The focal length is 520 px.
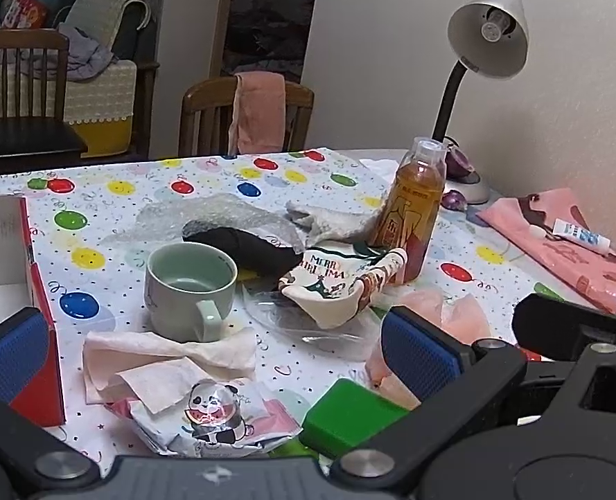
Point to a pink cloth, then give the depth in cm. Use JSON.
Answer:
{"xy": [455, 318], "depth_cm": 48.7}

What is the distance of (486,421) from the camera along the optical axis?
0.083m

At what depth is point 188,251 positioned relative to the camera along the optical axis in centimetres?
51.5

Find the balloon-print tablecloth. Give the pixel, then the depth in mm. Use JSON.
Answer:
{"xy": [97, 219], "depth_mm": 650}

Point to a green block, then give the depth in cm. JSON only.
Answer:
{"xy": [353, 416], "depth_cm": 42.6}

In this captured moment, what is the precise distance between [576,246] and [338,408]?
0.678 meters

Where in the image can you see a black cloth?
[242, 246]

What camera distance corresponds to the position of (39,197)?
2.181 feet

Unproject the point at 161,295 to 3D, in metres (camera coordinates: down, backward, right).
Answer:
(0.043, -0.456, -0.131)

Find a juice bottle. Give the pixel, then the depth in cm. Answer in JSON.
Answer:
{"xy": [412, 208], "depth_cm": 62.3}

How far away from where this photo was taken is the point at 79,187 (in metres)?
0.713

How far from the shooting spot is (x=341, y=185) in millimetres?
925

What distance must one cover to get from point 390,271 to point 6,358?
0.493 m

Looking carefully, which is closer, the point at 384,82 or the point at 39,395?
the point at 39,395

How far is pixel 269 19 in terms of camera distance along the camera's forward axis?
12.792 feet

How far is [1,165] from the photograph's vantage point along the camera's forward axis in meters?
1.435

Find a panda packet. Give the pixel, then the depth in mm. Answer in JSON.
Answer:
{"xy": [215, 416], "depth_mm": 392}

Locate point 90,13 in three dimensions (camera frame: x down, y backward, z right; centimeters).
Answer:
(-115.4, -218.5, -104.1)

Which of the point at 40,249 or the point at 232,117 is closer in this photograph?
the point at 40,249

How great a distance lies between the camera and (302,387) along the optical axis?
48.3cm

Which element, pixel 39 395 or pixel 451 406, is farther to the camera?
pixel 39 395

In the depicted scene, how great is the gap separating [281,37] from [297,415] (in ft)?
12.283

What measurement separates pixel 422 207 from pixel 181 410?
377mm
